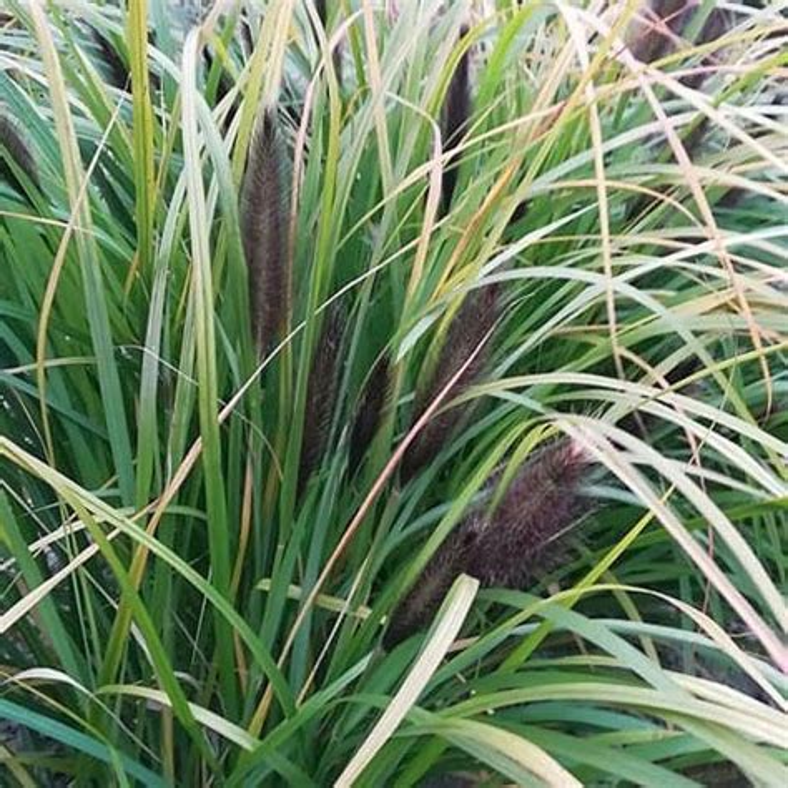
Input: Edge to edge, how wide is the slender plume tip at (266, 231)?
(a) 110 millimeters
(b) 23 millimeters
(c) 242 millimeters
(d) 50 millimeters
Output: b
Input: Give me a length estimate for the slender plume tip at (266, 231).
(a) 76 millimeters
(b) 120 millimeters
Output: b
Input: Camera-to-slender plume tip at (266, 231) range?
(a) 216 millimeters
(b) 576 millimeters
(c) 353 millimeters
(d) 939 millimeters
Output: d
